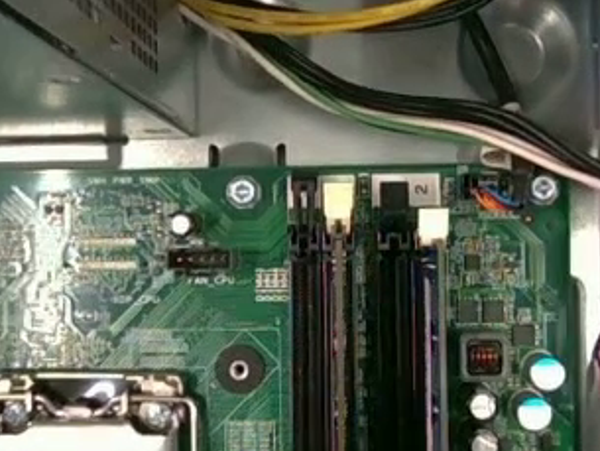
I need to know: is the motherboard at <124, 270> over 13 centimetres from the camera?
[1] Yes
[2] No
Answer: [1] Yes
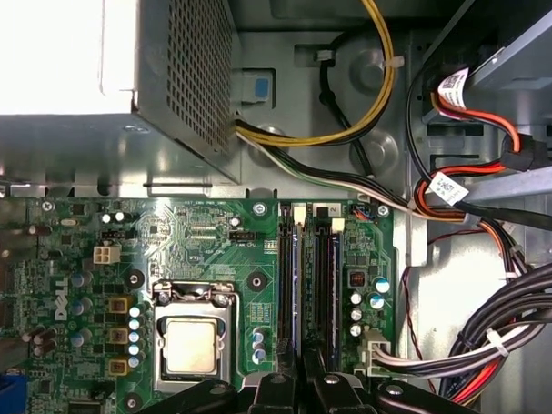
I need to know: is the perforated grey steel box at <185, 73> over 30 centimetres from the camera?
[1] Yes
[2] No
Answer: [2] No
